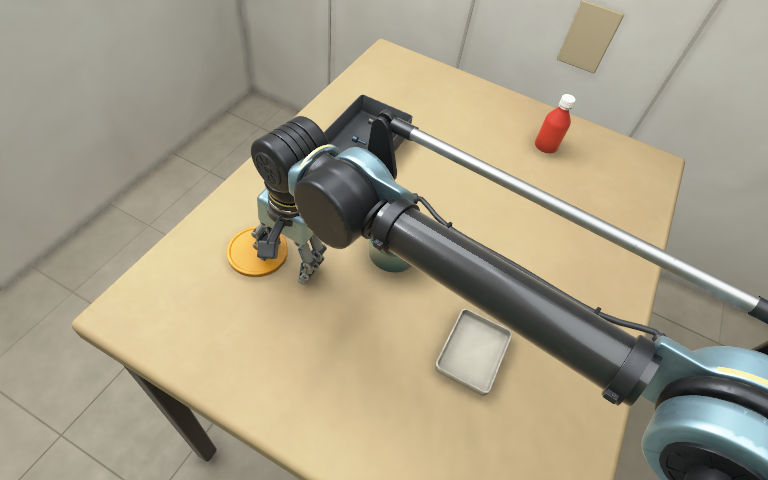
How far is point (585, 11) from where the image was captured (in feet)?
4.80

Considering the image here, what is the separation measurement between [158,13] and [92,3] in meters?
0.27

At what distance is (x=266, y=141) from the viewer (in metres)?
0.59

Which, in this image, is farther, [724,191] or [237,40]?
[237,40]

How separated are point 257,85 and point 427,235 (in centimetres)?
214.2

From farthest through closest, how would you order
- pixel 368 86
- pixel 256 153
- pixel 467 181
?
pixel 368 86, pixel 467 181, pixel 256 153

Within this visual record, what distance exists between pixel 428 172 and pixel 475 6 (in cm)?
89.0

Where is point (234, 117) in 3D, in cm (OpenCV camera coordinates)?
(-70.6, -57.8, 231.9)

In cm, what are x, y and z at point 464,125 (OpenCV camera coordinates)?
(18.5, -26.3, 112.8)

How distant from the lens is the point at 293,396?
0.72 meters

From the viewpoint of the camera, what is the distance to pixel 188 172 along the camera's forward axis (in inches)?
82.09

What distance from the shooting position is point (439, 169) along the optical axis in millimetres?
1033

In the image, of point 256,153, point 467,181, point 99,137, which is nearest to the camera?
point 256,153

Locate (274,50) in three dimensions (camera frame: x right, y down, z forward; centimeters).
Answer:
(-48.9, -84.6, 219.4)

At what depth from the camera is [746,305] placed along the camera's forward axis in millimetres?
407

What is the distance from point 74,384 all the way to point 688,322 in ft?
7.09

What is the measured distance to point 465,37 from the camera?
5.596 ft

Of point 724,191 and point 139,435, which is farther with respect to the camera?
point 724,191

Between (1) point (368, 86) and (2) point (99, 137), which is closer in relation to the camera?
(1) point (368, 86)

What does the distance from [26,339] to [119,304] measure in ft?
3.67

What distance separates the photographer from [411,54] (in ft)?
4.19

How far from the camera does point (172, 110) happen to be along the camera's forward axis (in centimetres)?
202.6

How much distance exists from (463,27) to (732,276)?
136.3 centimetres
